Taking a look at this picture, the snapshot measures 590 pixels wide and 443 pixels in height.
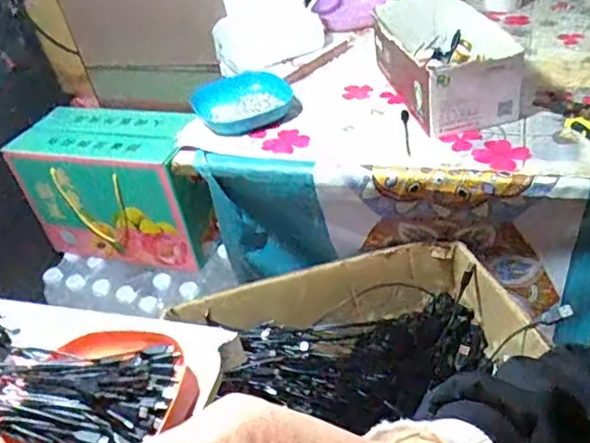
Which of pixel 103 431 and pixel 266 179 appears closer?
pixel 103 431

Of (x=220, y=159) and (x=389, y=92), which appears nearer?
(x=220, y=159)

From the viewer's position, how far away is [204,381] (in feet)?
1.730

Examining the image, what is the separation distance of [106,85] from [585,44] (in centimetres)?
82.2

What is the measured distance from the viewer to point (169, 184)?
0.935m

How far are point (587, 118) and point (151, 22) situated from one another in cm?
67.9

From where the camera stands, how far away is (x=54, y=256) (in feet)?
3.757

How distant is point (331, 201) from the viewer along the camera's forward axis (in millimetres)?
750

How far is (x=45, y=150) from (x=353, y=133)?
0.537 metres

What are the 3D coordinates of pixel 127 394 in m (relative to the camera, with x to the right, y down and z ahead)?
(-0.133, 0.137, 0.465)

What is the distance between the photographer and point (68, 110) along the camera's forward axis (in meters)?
1.062

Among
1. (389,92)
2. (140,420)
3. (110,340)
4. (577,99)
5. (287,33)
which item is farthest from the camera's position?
(287,33)

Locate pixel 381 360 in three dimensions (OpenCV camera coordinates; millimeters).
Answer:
(106, 170, 703)

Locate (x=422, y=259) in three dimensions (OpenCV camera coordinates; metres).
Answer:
(0.177, 0.053, 0.795)

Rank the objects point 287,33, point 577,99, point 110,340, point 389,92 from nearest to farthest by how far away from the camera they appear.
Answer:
point 110,340, point 577,99, point 389,92, point 287,33

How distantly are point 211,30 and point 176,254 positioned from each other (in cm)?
38.8

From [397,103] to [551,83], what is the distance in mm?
214

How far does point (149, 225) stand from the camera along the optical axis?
40.15 inches

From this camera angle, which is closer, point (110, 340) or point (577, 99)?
point (110, 340)

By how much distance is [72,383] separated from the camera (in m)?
0.489

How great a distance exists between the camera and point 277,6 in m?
0.940

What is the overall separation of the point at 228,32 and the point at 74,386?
599 mm

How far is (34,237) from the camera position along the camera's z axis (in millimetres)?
1124
